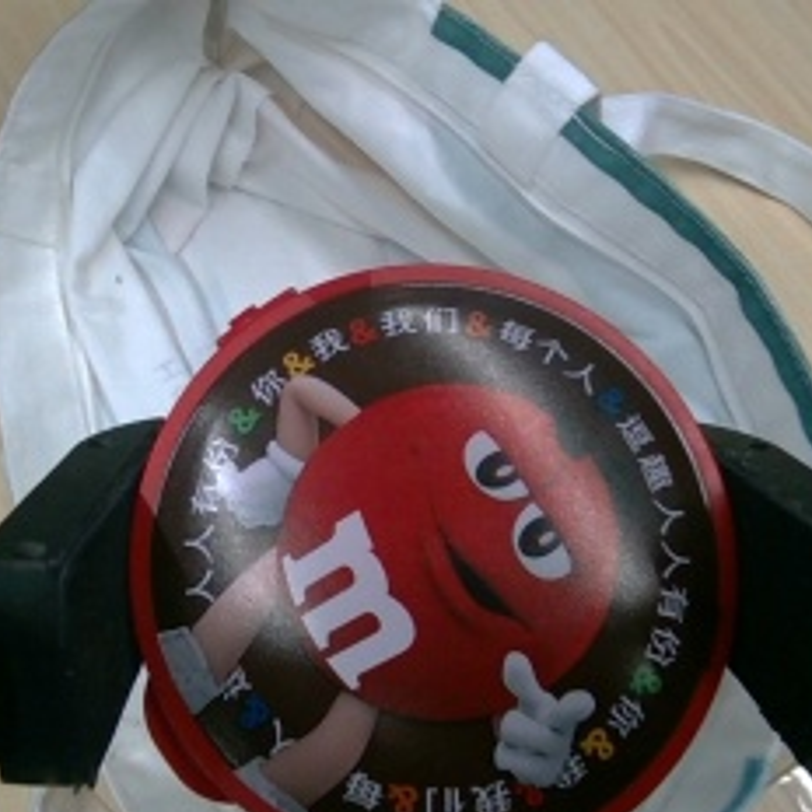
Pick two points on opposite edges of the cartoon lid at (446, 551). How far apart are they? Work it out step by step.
Physical size: about 6.2 cm
Edge pixels: (134, 551), (729, 551)
Size in pixels = 729 - 134 = 595 px
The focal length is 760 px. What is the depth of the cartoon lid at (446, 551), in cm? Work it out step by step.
Depth = focal length * physical size / size in pixels = 760 * 6.2 / 595 = 7.9 cm
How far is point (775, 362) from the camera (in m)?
0.204
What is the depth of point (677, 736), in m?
0.077
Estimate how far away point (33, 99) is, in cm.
25.2
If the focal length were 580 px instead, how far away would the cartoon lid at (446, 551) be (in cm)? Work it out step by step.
Depth = focal length * physical size / size in pixels = 580 * 6.2 / 595 = 6.0 cm
